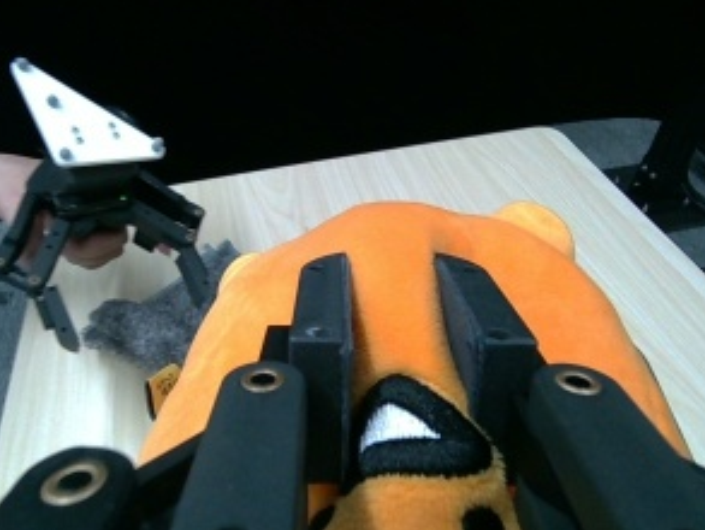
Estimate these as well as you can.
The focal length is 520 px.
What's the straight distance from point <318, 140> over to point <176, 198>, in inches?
Around 35.7 inches, point to point.
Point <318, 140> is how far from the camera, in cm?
Somewhere near 124.1 centimeters.
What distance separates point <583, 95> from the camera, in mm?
Looks like 1450 millimeters.
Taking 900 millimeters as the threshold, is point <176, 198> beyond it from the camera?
No.
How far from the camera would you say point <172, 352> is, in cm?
37.3 centimeters.
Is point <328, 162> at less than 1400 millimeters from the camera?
Yes.
